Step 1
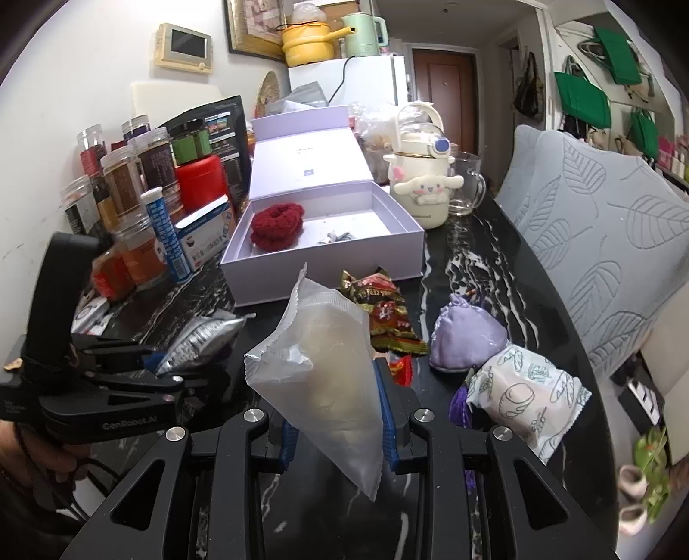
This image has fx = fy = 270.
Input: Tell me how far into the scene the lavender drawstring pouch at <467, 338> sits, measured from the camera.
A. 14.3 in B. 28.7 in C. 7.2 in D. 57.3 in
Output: C. 7.2 in
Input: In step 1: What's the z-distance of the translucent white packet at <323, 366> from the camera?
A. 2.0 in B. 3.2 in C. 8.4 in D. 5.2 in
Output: B. 3.2 in
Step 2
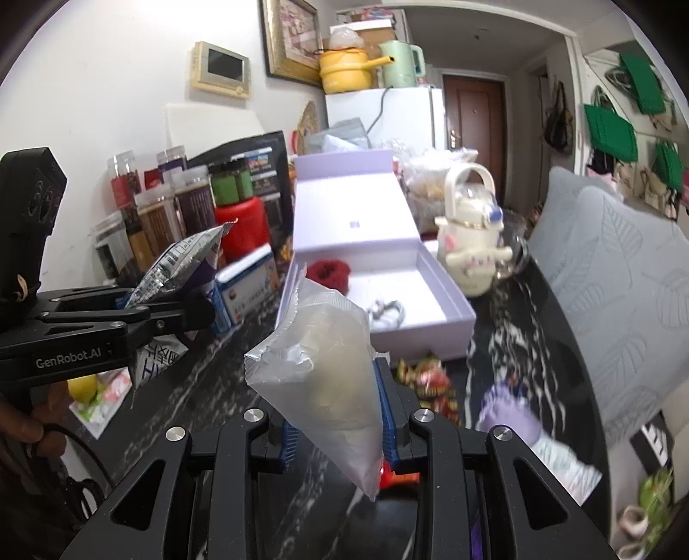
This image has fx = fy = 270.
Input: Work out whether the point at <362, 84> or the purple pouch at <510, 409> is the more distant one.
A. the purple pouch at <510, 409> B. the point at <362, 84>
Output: B. the point at <362, 84>
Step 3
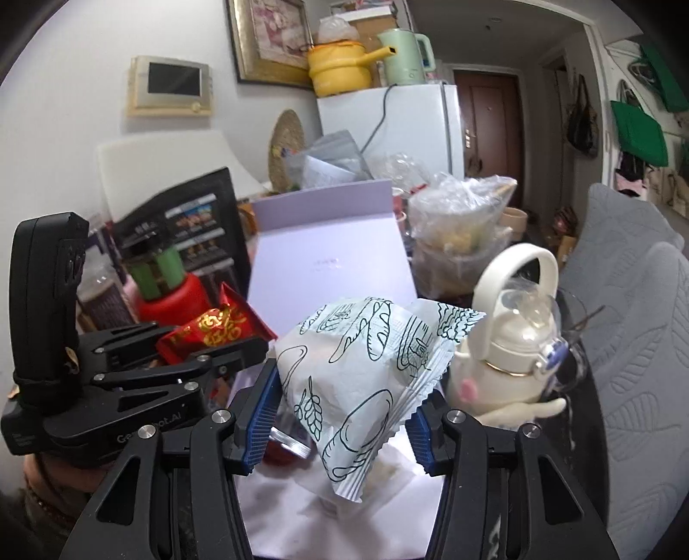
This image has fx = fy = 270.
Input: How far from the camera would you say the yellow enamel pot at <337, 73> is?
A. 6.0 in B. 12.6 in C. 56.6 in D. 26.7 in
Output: D. 26.7 in
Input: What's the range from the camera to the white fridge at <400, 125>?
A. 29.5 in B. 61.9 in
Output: A. 29.5 in
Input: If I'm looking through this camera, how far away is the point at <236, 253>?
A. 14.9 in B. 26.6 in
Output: A. 14.9 in
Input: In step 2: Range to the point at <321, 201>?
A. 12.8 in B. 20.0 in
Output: B. 20.0 in
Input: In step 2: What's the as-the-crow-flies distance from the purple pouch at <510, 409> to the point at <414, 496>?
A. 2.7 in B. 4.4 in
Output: B. 4.4 in
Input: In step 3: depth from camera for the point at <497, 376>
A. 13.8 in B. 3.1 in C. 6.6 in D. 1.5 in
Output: C. 6.6 in
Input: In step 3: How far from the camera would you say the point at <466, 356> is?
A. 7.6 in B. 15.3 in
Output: A. 7.6 in
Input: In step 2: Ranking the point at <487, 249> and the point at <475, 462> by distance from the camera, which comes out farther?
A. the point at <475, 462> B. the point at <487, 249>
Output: B. the point at <487, 249>
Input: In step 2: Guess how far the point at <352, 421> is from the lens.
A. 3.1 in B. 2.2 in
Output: A. 3.1 in
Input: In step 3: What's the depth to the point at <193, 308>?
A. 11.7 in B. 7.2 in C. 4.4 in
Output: A. 11.7 in
